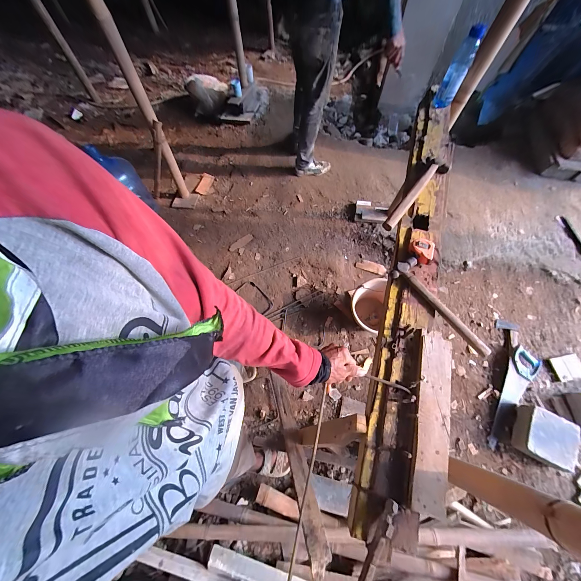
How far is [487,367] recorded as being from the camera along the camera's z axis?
4.534 feet

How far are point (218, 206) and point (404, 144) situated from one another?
1.820 metres

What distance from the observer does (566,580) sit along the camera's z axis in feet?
3.466

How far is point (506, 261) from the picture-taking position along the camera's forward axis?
1597mm

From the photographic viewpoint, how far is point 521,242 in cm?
166.3

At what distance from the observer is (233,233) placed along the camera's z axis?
191.7 cm

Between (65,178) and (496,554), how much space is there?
1772 mm

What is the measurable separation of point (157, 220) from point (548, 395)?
196.9 cm

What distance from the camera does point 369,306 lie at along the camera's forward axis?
143.5 cm

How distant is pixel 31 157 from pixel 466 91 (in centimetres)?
132.6

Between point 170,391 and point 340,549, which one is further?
point 340,549

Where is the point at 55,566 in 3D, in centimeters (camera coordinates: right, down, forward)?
(-15.7, 18.4, 16.6)

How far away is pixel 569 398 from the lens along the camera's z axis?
1.293 meters

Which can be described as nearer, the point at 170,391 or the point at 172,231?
the point at 170,391

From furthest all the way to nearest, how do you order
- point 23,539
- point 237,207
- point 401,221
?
point 237,207 > point 401,221 > point 23,539

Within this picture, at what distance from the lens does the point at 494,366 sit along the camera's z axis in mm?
1394

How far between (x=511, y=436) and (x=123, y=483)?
5.550ft

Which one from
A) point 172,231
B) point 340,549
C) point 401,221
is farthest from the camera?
point 340,549

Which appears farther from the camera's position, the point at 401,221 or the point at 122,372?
the point at 401,221

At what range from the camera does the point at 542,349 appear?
1461 millimetres

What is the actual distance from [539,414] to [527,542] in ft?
1.709

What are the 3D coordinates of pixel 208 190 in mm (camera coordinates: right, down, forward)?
(-734, -905, 2251)

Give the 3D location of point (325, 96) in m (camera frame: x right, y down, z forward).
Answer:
(0.218, -1.208, 1.560)
